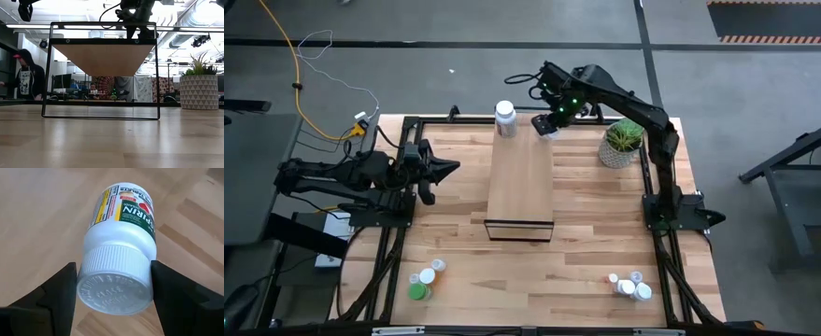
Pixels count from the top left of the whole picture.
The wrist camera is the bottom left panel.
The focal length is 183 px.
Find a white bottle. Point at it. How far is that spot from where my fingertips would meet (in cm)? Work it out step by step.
Where the fingertips would meet: pixel (114, 269), depth ≈ 10.9 cm
White bottle: pixel (120, 263), depth ≈ 9.0 cm
Forward = object depth - fingertip depth = 9.0 - 10.9 = -1.9 cm
Right of the fingertips ≈ 0.1 cm
Down from the fingertips ≈ -0.6 cm
Distance = √(forward² + right² + down²) = √((-1.9)² + 0.1² + (-0.6)²) = 2.0 cm
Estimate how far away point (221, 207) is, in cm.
28.8
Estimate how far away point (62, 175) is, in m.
0.20
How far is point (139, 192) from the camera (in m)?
0.13
